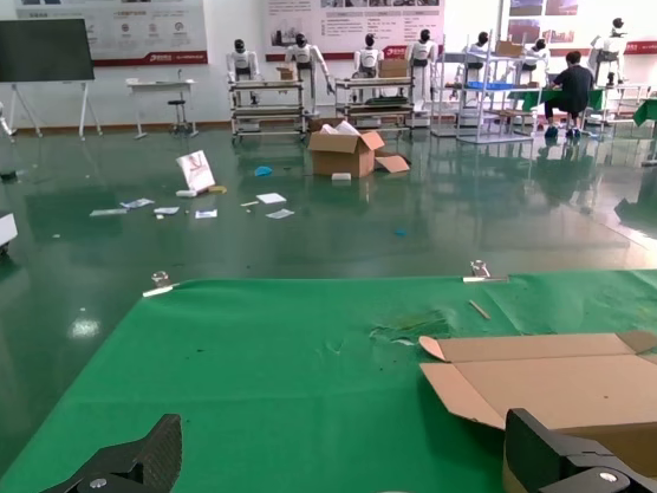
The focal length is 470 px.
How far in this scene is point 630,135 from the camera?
5.59 metres

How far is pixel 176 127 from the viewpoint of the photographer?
19.941 ft

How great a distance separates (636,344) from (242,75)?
550.6cm

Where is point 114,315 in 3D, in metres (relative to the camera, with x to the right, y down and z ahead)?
(-0.954, 0.305, 2.062)

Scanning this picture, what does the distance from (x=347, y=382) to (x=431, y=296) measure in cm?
25.3

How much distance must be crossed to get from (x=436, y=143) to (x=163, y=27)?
11.653 feet

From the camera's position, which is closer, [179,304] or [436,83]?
[179,304]

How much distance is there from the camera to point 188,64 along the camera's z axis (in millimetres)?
5692

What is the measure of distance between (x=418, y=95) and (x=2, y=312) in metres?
4.94

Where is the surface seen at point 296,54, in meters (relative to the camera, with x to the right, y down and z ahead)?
(-0.378, -2.228, 5.314)

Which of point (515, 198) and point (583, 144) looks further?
point (583, 144)

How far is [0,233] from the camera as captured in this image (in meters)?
2.50

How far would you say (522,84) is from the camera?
16.936 ft

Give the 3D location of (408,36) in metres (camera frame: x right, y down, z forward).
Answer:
(1.010, -2.662, 5.762)

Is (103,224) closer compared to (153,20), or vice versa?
(103,224)

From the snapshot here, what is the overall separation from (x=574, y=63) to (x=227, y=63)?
4.08 metres

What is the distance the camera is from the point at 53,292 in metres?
2.26

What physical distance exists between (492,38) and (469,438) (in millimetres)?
5804

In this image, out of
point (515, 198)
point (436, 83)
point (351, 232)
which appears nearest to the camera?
point (351, 232)

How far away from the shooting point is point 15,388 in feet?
5.19

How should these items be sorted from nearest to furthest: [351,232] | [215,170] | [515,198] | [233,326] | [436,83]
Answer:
[233,326] → [351,232] → [515,198] → [215,170] → [436,83]

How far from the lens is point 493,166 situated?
14.854ft

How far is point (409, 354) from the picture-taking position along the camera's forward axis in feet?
1.99
